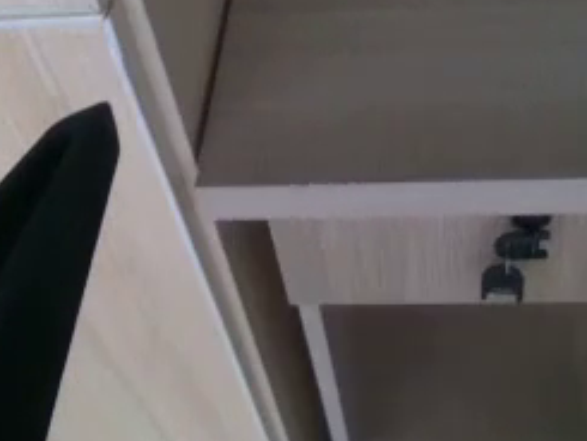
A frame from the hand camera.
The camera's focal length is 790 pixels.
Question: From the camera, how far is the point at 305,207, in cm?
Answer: 39.1 cm.

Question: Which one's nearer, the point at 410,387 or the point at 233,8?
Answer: The point at 233,8.

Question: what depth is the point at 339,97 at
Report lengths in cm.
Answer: 41.1 cm.

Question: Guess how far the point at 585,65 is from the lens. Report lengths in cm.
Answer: 40.4 cm.

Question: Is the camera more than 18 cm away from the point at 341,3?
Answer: Yes.

